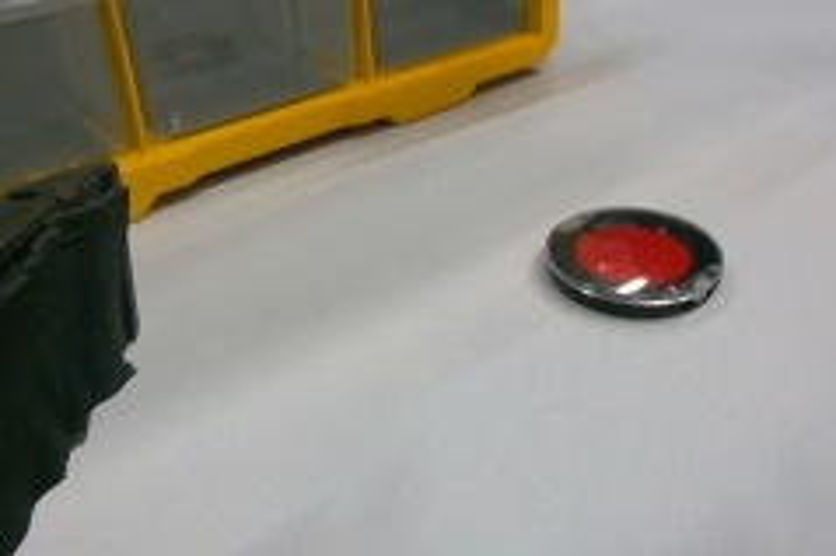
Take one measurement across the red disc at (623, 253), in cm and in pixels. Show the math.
True size ≈ 4.0 cm
Opposite edges: (575, 249), (690, 259)
Size in pixels = √((690 − 575)² + (259 − 249)²) = 115 px
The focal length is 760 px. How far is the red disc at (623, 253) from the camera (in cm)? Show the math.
Distance = focal length × true size ÷ size in pixels = 760 × 4.0 ÷ 115 = 26.4 cm
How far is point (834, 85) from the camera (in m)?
0.434
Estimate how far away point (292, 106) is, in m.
0.373
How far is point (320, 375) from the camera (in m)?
0.234
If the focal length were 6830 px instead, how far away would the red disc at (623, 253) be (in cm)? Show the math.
Distance = focal length × true size ÷ size in pixels = 6830 × 4.0 ÷ 115 = 237.6 cm
